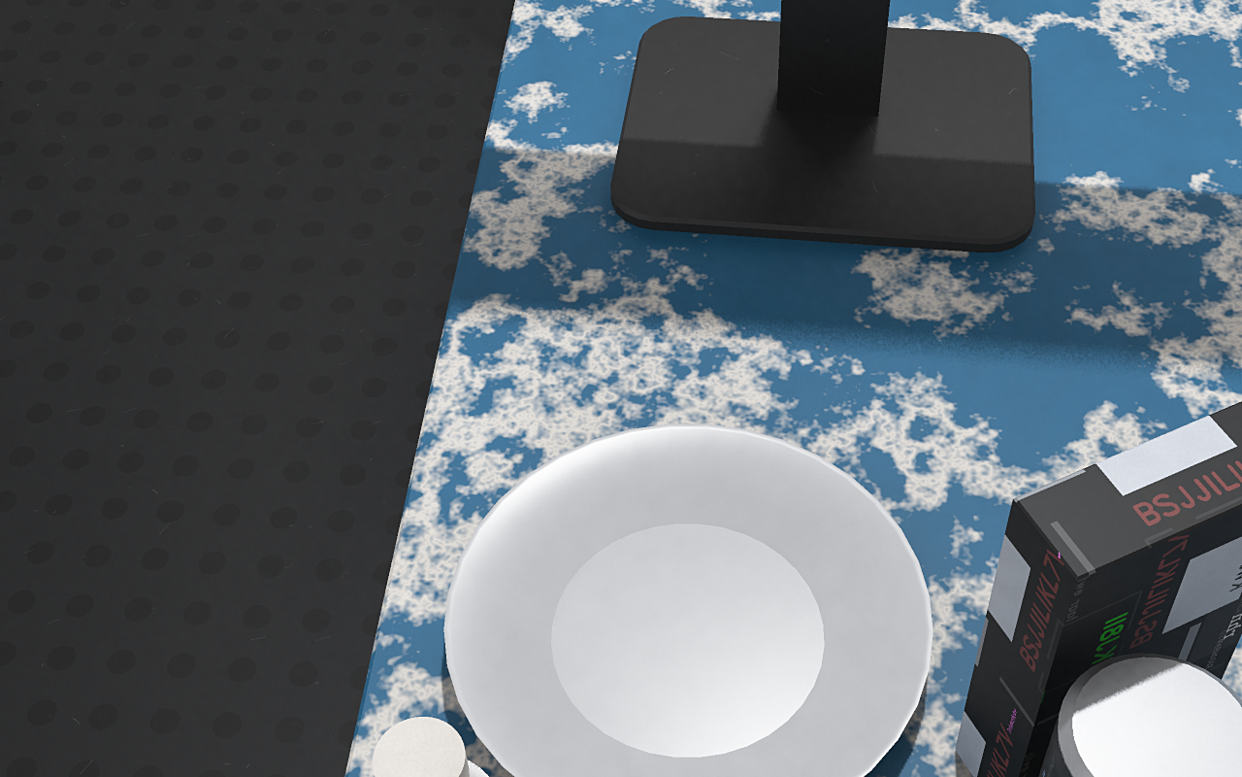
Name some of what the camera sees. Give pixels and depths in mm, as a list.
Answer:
- monitor (829, 131): 918 mm

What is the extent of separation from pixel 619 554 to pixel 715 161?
0.25m

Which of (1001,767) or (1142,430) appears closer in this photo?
(1001,767)

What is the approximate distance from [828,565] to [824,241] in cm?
20.5

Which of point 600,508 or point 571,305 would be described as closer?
point 600,508

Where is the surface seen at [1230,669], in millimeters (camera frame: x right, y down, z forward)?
(253, 116, 708)

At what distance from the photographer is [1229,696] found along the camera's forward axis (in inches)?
22.18

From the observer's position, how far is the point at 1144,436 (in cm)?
78.9

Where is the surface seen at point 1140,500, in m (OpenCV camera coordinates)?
(0.169, 0.037, 0.557)

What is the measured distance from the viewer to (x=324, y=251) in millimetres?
1793

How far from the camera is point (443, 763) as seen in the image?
548 mm

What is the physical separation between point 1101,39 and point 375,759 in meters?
0.64

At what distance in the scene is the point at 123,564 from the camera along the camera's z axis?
1.54 m

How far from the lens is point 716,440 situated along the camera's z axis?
77.2 centimetres

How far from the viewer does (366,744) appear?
701mm

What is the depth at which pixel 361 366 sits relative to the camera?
5.533ft

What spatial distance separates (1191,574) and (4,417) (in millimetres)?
1344

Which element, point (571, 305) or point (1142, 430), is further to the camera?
point (571, 305)
